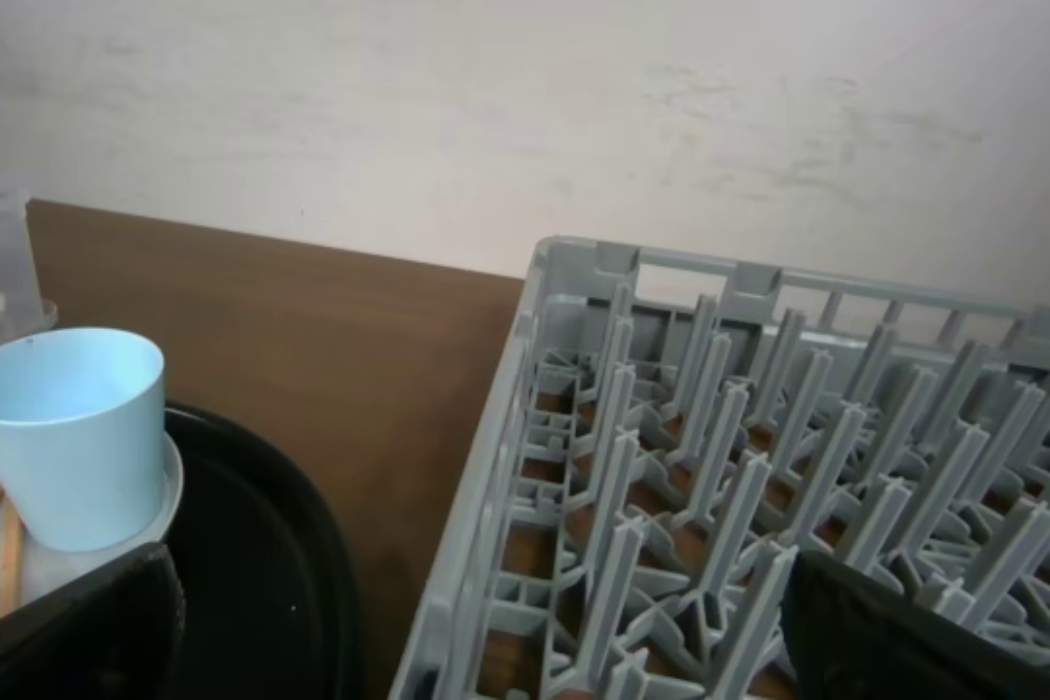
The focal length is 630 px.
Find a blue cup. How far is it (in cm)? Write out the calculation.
Position in the image: (59, 397)
Edges: (57, 331), (60, 549)
Size in the image = sqrt((60 - 57)^2 + (549 - 331)^2) = 218 px
True size: about 9.9 cm
Distance = focal length * true size / size in the image = 630 * 9.9 / 218 = 28.6 cm
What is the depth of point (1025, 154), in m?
0.49
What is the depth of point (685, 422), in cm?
39.2
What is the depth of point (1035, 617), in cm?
29.5
